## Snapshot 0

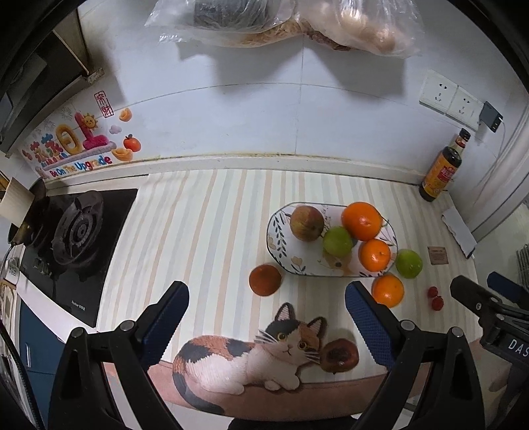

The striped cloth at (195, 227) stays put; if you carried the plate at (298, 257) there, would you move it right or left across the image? left
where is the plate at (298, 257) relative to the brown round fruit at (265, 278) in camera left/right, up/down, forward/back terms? right by 2.4 inches, up by 0.9 inches, forward by 2.2 inches
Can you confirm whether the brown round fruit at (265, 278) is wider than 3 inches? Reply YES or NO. NO
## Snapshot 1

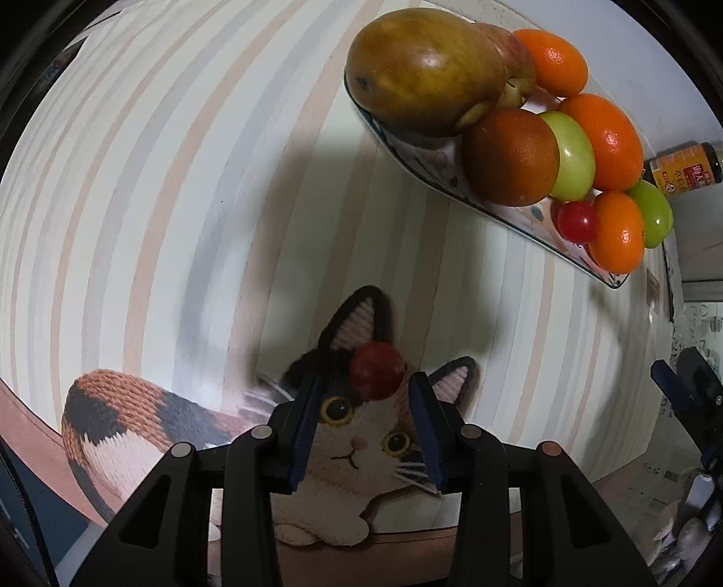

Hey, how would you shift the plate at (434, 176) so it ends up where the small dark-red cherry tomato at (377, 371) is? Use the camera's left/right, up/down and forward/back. left by 1.1 inches, down by 3.6 inches, forward by 0.4 inches
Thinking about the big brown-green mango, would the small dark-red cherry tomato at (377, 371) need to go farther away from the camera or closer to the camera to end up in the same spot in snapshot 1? closer
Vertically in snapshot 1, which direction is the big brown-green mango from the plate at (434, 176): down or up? up
